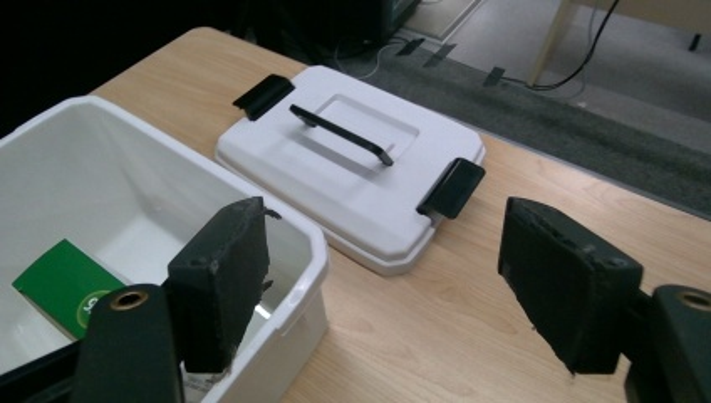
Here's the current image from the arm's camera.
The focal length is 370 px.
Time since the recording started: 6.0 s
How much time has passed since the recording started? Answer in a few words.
6.0 s
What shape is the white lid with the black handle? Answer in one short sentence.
It is a rectangle with rounded corners.
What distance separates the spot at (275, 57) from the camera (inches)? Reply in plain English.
It's roughly 19.5 inches from the lens.
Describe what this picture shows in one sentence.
A gripper's two dark fingers are over a wooden table with an open white bin holding a green item, next to a white lid with a black handle and black clips.
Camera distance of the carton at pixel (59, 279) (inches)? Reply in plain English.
It's 6.6 inches away.
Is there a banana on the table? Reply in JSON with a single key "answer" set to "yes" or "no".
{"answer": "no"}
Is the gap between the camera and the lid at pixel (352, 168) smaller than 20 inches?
Yep
